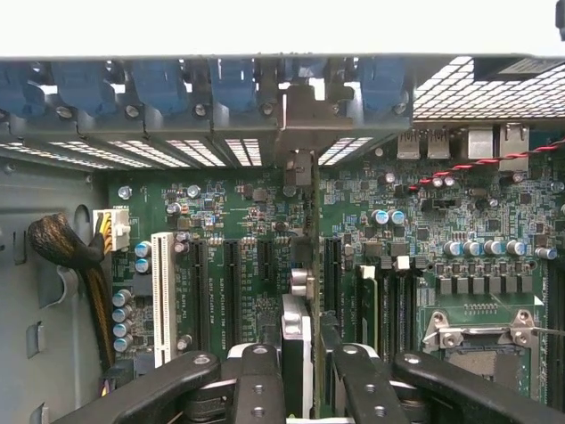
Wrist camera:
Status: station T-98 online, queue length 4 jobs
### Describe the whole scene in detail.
The inside of a metal computer case is seen from above, with a green circuit board covered in slots, capacitors and connectors. A bundle of dark cables plugs into a white connector on the left, and a red wire crosses the upper right. Black gripper fingers reach in from the bottom around a card standing upright near the middle, and blue clips line the top of the case.

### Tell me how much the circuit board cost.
The photo doesn't show what the circuit board cost, so I can't tell.

### Tell me which of the spot at 369,395 and the green motherboard seen at 228,212 sits nearer to the lens.
spot at 369,395

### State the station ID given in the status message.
T-98

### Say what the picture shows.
A robot gripper reaches into an open computer case at an upright card above a green circuit board.

